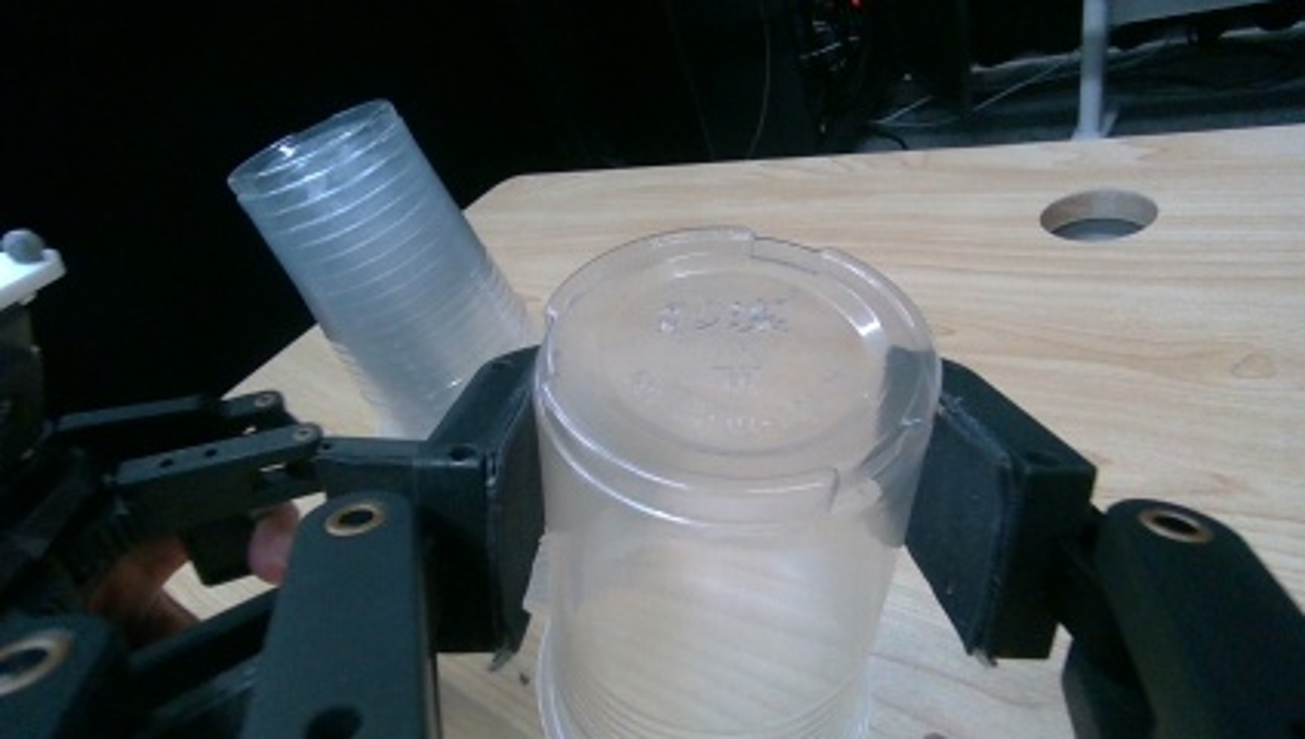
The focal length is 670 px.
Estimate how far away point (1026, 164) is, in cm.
39.8
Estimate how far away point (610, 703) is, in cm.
9.0
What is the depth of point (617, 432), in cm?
7.5
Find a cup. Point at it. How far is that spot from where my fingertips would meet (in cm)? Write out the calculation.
Where the fingertips would meet: at (704, 407), depth ≈ 11.2 cm
Cup: at (737, 371), depth ≈ 8.2 cm
Ahead = object depth - fingertip depth = 8.2 - 11.2 = -3.0 cm
Right of the fingertips ≈ 0.2 cm
Down from the fingertips ≈ -0.6 cm
Total distance = √(ahead² + right² + down²) = √((-3.0)² + 0.2² + (-0.6)²) = 3.1 cm
